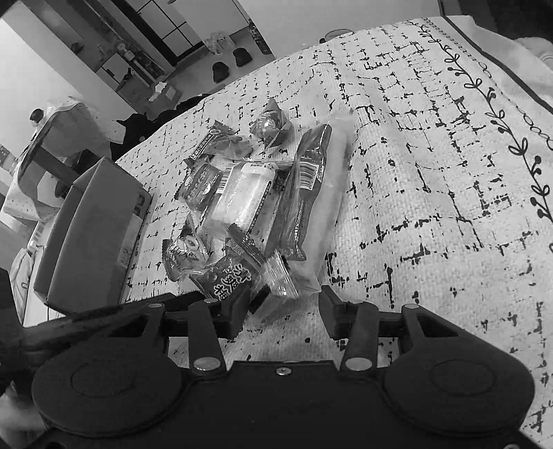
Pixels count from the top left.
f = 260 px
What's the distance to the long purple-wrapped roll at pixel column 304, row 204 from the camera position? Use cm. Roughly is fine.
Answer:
~17 centimetres
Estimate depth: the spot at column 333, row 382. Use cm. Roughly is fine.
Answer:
~5 centimetres
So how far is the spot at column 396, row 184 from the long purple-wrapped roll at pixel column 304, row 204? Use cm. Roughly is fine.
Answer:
~6 centimetres
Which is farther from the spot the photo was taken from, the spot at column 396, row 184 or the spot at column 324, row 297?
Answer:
The spot at column 396, row 184
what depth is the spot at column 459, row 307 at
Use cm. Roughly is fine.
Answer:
~11 centimetres
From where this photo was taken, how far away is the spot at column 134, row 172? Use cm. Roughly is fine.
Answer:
~43 centimetres
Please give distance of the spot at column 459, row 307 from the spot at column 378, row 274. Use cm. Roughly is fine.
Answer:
~6 centimetres
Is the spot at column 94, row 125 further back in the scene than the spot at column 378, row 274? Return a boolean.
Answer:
True
